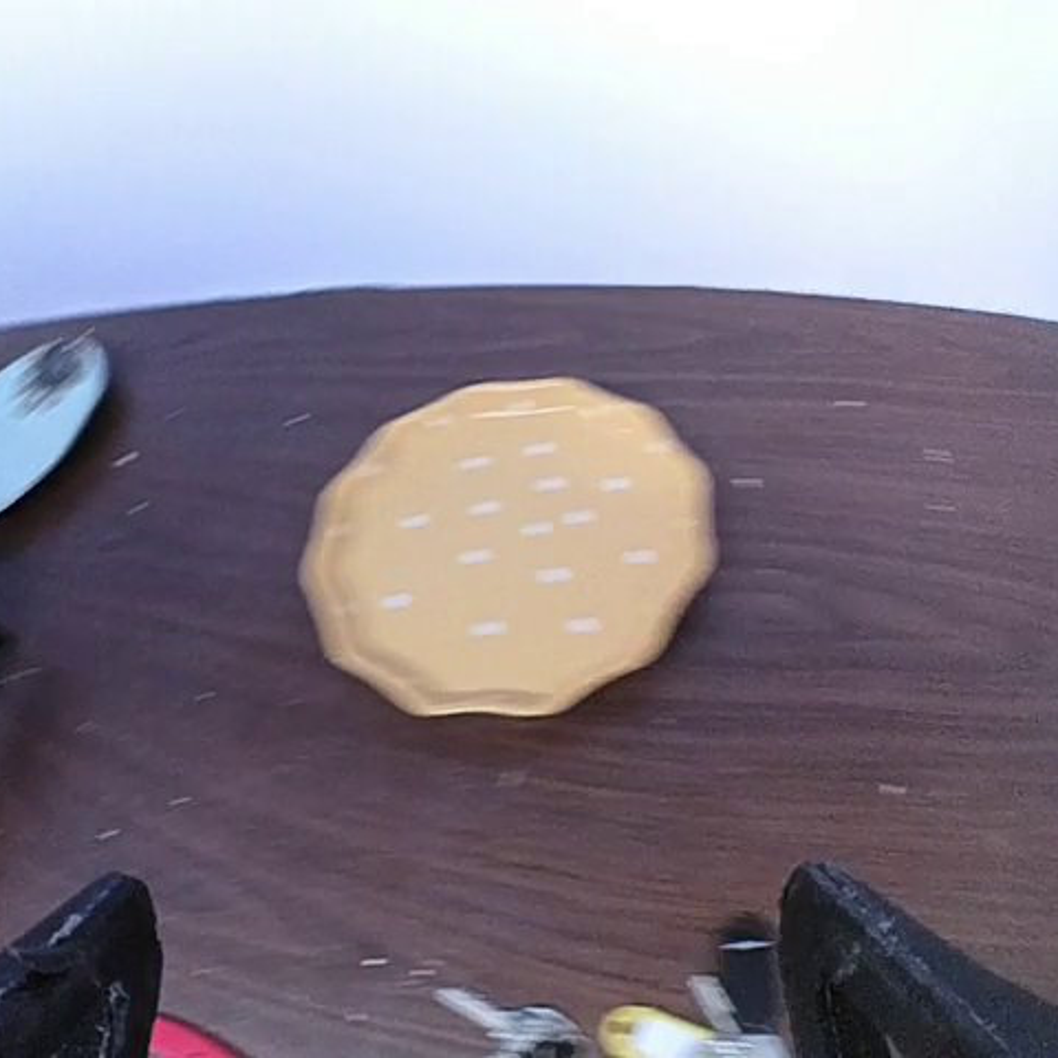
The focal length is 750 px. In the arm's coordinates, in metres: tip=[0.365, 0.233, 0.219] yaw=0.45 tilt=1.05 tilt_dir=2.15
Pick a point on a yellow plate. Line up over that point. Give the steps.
Yellow plate: at (514, 545)
Going straight down, the gripper lands at: (591, 964)
Error right in the picture ~ -0.019 m
Error up in the picture ~ 0.198 m
Picture right, in the arm's axes = (cos(yaw), sin(yaw)) = (cos(0.45), sin(0.45)) = (0.900, 0.435)
Picture up, in the arm's axes = (-sin(yaw), cos(yaw)) = (-0.435, 0.900)
Move = error right * picture right + error up * picture up = -0.019 * (0.900, 0.435) + 0.198 * (-0.435, 0.900) = (-0.103, 0.170) m
Target = tip + move = (0.365, 0.233) + (-0.103, 0.170) = (0.262, 0.403) m
Distance to move = sqrt((-0.103)**2 + 0.170**2) = 0.199 m
Already lined up (within 0.02 m)? 0.199 >= 0.02, so no
